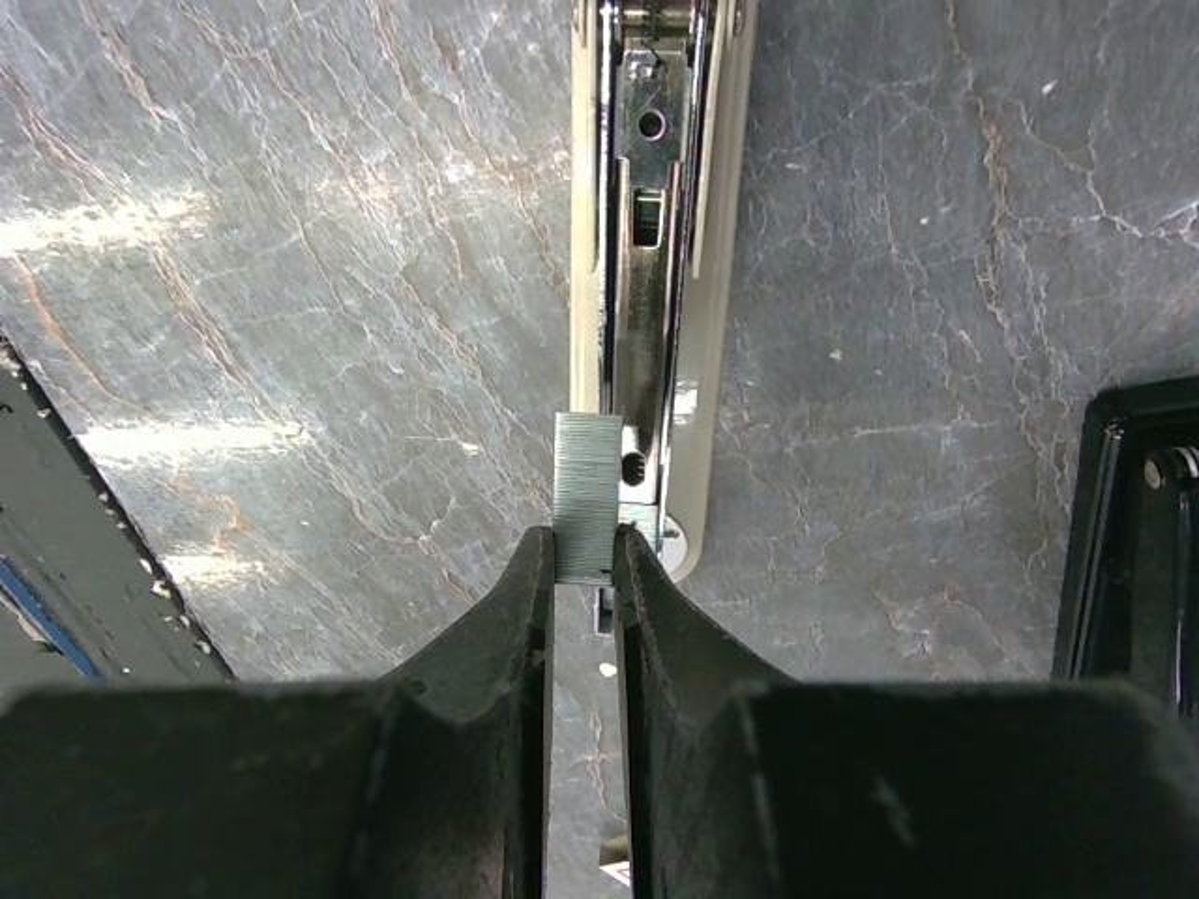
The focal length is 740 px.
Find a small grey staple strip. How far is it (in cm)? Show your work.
Location: (585, 439)
Endpoints: (554, 497), (618, 500)
Size in the image = √((618 - 554)² + (500 - 497)²) = 64 px
Physical size ≈ 1.2 cm
Distance from the camera = focal length · physical size / size in the image = 740 · 1.2 / 64 = 13.9 cm
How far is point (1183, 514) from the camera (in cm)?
14.3
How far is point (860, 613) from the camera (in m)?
0.217
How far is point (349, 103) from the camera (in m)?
0.149
